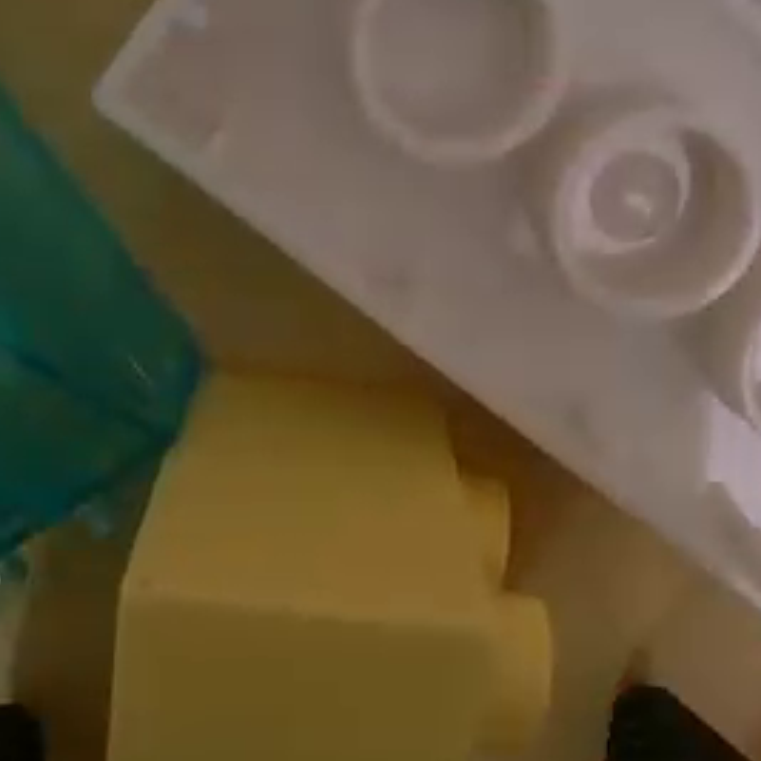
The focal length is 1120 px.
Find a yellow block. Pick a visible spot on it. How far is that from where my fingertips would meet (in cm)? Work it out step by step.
Where the fingertips would meet: pixel (326, 759), depth ≈ 9.5 cm
Yellow block: pixel (326, 651), depth ≈ 5.7 cm
Forward = object depth - fingertip depth = 5.7 - 9.5 = -3.8 cm
Right of the fingertips ≈ 0.0 cm
Down from the fingertips ≈ -1.9 cm
Straight-line distance = √(forward² + right² + down²) = √((-3.8)² + 0.0² + (-1.9)²) = 4.2 cm
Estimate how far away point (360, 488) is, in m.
0.069
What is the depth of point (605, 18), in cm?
6.7
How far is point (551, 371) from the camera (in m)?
0.075
